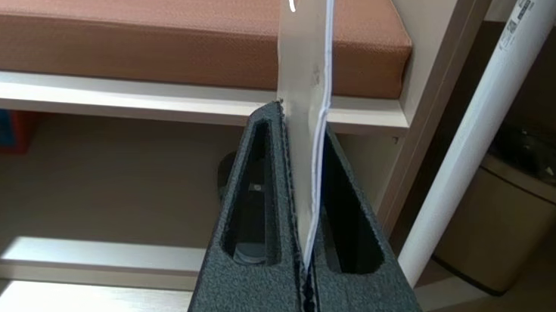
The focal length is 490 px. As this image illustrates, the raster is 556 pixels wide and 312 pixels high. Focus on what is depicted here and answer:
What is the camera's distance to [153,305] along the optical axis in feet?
2.805

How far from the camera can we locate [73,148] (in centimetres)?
100.7

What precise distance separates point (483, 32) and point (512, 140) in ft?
1.088

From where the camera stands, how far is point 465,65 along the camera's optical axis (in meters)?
0.627

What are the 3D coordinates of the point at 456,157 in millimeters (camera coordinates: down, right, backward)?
(2, 205, -583)

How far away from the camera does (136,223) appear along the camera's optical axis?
0.900 meters

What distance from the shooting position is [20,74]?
619 mm

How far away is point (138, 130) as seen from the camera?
3.503 feet

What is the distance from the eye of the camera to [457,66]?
0.581 meters

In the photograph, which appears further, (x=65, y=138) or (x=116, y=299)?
(x=65, y=138)

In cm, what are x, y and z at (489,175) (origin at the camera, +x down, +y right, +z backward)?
(3.3, 34.8, -83.7)

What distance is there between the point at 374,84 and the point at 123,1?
34.6cm

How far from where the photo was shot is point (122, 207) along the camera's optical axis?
0.921 m

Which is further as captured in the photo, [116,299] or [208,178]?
[208,178]

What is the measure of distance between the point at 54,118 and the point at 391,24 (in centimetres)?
77.4

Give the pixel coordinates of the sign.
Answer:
(311, 24)

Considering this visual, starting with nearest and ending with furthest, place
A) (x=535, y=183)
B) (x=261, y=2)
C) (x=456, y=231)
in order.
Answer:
1. (x=261, y=2)
2. (x=535, y=183)
3. (x=456, y=231)

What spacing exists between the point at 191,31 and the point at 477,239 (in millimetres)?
643
